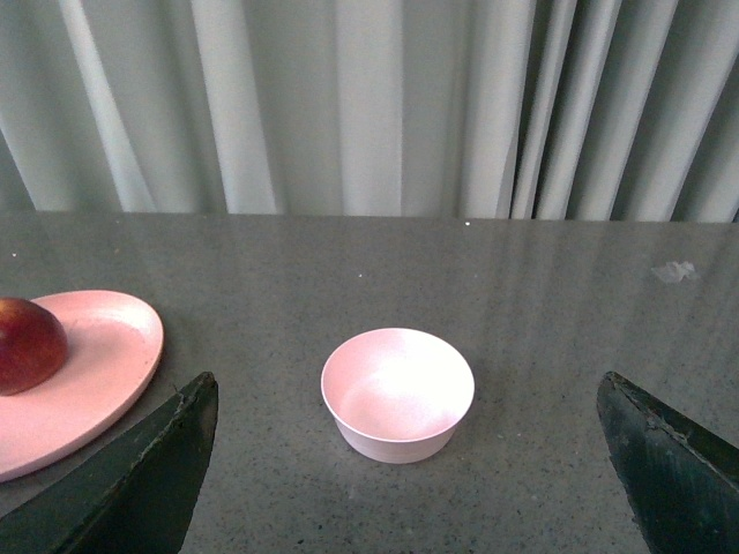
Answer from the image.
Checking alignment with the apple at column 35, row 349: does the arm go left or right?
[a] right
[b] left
[b] left
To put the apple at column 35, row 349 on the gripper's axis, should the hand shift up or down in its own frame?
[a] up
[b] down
[b] down
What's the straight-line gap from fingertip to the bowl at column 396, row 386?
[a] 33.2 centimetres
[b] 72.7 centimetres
[a] 33.2 centimetres
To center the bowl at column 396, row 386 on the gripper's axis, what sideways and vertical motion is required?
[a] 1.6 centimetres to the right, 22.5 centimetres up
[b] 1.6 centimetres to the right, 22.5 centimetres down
[b] 1.6 centimetres to the right, 22.5 centimetres down
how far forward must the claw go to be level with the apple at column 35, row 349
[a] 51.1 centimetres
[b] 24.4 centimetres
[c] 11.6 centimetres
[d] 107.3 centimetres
[b] 24.4 centimetres
